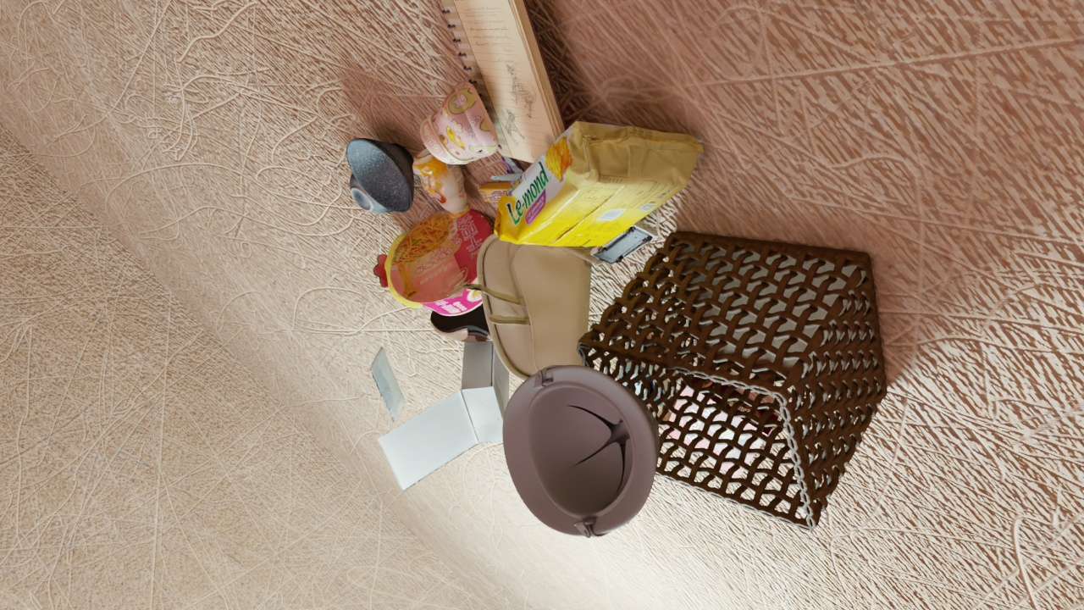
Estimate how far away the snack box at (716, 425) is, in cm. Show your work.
Opposite edges: (659, 435), (785, 435)
Physical span ~ 18.8 cm
Span in pixels = 785 - 659 = 126 px
Focal length ~ 780 px
Distance = focal length * physical span / span in pixels = 780 * 18.8 / 126 = 116.4 cm
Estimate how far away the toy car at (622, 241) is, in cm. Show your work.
Opposite edges: (599, 260), (654, 226)
Physical span ~ 8.4 cm
Span in pixels = sqrt((654 - 599)**2 + (260 - 226)**2) = 65 px
Distance = focal length * physical span / span in pixels = 780 * 8.4 / 65 = 100.8 cm
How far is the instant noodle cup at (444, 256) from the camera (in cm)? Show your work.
Opposite edges: (384, 264), (476, 263)
Physical span ~ 14.6 cm
Span in pixels = sqrt((476 - 384)**2 + (264 - 263)**2) = 92 px
Distance = focal length * physical span / span in pixels = 780 * 14.6 / 92 = 123.8 cm
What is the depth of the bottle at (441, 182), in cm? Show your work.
Opposite edges: (414, 160), (469, 207)
Physical span ~ 10.9 cm
Span in pixels = sqrt((469 - 414)**2 + (207 - 160)**2) = 72 px
Distance = focal length * physical span / span in pixels = 780 * 10.9 / 72 = 118.1 cm
